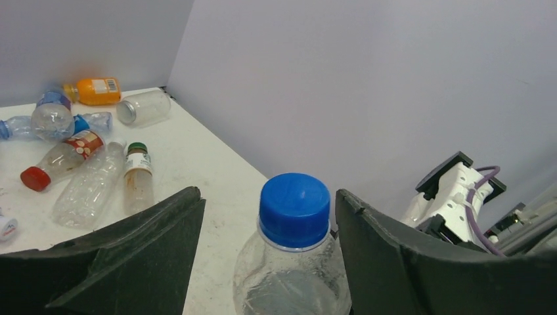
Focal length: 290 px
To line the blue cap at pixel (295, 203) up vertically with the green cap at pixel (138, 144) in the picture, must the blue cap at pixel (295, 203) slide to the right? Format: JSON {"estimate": "no"}
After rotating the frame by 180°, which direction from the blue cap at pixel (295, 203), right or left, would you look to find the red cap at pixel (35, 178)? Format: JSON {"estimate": "right"}
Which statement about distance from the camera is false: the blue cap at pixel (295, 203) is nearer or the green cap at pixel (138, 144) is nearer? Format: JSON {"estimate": "the green cap is nearer"}
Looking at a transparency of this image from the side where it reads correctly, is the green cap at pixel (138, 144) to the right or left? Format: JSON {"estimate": "left"}
